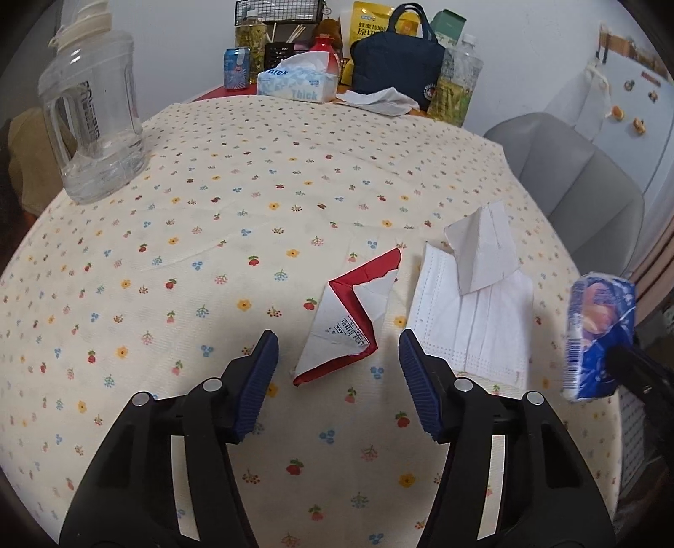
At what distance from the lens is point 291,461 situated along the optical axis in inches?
3.50

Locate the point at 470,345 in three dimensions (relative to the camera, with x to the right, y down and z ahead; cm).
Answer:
(8.1, 4.6, 13.7)

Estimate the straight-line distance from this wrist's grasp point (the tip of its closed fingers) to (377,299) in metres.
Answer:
0.030

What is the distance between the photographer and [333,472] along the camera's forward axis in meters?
0.088

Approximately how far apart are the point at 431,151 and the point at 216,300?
327mm

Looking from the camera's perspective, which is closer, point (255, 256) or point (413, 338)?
point (413, 338)

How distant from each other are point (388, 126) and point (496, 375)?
37.7 centimetres

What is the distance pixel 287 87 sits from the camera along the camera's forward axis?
37.9cm

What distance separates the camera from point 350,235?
181 millimetres

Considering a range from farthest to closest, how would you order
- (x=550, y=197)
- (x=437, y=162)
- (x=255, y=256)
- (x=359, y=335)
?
(x=550, y=197) → (x=437, y=162) → (x=255, y=256) → (x=359, y=335)

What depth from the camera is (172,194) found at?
0.191 meters

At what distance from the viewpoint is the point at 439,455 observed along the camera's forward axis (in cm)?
9.5

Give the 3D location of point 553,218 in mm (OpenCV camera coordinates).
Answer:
(515, -123, 447)

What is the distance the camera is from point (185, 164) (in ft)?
0.740

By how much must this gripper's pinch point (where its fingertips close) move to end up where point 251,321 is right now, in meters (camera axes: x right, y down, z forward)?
(-0.045, -0.008, 0.000)

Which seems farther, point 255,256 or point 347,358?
point 255,256

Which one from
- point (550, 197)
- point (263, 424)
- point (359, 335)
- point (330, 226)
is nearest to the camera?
point (263, 424)

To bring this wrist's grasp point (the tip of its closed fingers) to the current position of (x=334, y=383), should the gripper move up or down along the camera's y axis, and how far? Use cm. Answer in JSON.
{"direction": "down", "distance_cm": 2.0}

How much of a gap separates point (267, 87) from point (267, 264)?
418 millimetres

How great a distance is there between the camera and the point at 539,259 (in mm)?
207

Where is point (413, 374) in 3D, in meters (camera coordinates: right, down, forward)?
(0.030, 0.041, 0.094)

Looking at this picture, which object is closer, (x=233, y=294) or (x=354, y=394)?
(x=354, y=394)

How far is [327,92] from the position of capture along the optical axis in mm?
398

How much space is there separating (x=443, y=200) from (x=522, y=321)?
0.139m

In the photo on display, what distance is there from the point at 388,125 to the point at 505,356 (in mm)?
381

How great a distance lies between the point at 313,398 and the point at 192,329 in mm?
73

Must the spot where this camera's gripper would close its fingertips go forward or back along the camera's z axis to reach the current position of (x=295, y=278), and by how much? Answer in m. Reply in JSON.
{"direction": "forward", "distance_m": 0.022}
